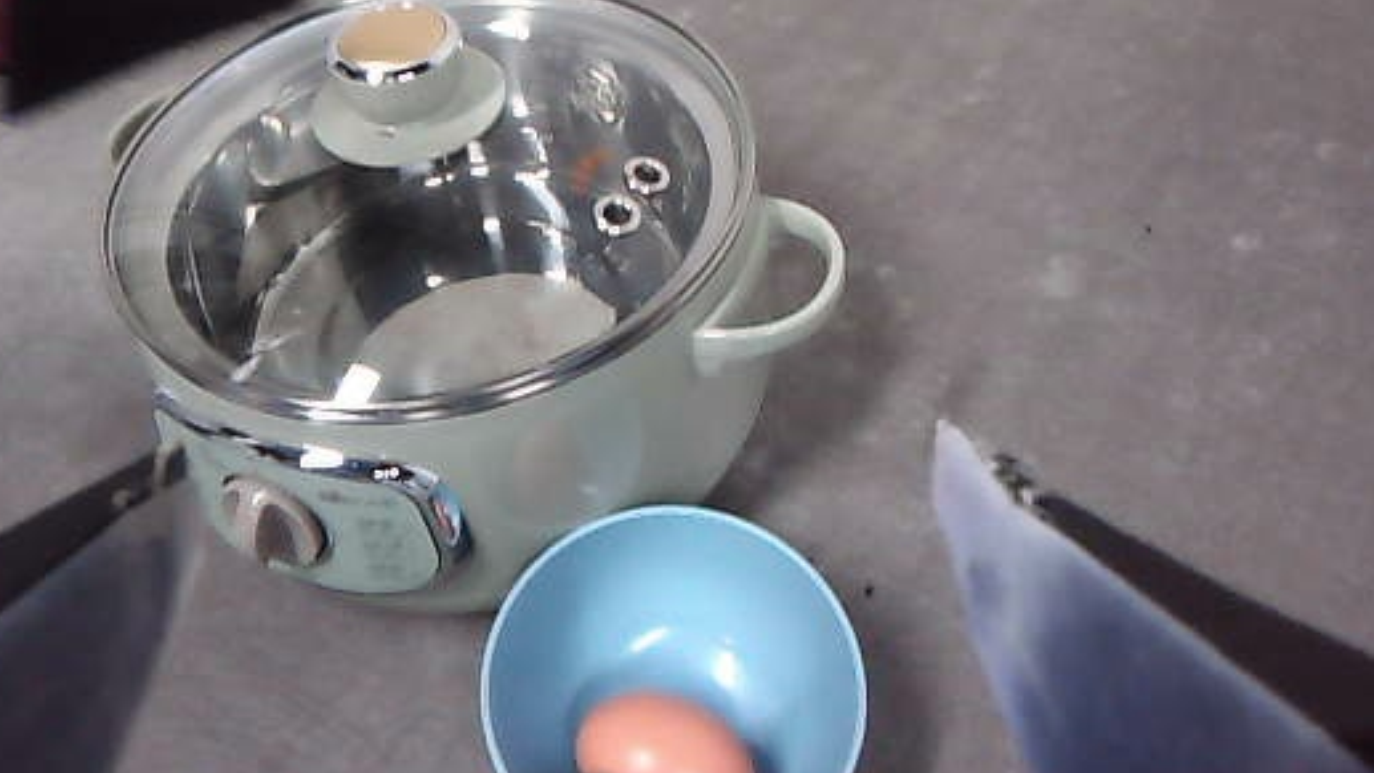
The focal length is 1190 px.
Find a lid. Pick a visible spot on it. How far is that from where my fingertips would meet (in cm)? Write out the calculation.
Where the fingertips would meet: pixel (575, 477), depth: about 13.4 cm
Lid: pixel (434, 197), depth: about 54.0 cm
Ahead = object depth - fingertip depth = 54.0 - 13.4 = 40.6 cm
Right of the fingertips: about -6.4 cm
Down from the fingertips: about -4.8 cm
Distance = sqrt(ahead^2 + right^2 + down^2) = sqrt(40.6^2 + (-6.4)^2 + (-4.8)^2) = 41.4 cm
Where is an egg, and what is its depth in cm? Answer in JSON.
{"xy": [657, 747], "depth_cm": 38.1}
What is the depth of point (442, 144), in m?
0.405
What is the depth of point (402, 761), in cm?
42.5
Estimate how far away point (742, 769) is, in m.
0.377
